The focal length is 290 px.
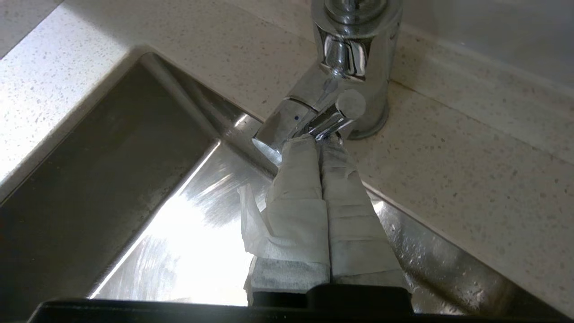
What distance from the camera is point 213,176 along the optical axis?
0.484 metres

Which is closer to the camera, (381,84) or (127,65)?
(381,84)

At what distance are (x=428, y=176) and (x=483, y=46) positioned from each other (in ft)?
0.313

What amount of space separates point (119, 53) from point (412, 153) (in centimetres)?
32.6

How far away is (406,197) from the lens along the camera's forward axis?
0.698 feet

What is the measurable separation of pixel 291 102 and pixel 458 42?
0.420 feet

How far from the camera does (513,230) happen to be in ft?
0.629

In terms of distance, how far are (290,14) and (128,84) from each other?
0.201m

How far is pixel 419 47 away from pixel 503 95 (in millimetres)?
65

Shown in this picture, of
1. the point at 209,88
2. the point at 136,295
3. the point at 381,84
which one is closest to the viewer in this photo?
the point at 381,84

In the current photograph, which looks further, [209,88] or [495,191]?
[209,88]

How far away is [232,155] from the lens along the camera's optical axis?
48.8cm

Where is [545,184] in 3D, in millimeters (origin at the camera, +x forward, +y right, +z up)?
(196, 176, -15)

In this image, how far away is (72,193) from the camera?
346 millimetres

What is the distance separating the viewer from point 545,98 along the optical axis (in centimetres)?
18.4

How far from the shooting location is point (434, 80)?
0.222 meters

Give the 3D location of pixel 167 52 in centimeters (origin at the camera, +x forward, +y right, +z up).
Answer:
(31.2, -13.1, 11.9)

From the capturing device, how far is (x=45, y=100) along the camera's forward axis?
31.8 centimetres

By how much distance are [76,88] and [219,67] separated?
0.552ft

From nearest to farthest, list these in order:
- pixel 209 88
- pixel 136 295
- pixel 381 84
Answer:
pixel 381 84, pixel 209 88, pixel 136 295

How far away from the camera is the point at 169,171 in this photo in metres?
0.454

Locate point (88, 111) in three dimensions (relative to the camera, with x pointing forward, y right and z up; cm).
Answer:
(31.5, -21.9, 5.6)
